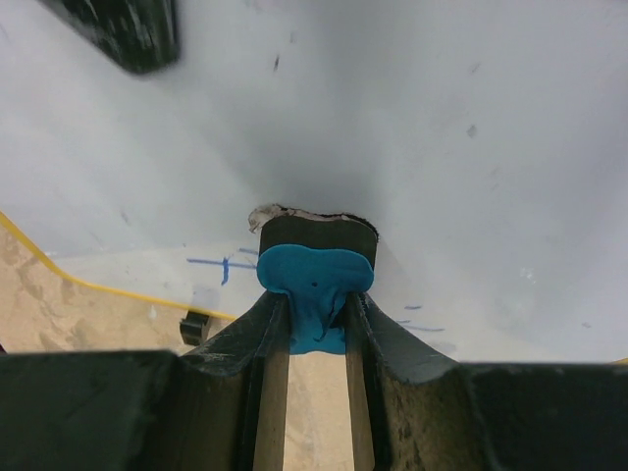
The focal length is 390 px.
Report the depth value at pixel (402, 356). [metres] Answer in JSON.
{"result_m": 0.081}
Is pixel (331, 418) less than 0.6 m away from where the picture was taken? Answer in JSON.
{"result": true}
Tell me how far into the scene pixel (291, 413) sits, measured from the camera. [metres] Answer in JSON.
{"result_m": 0.271}
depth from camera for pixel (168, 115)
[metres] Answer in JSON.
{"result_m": 0.105}
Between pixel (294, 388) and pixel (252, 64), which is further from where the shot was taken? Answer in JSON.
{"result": "pixel (294, 388)"}
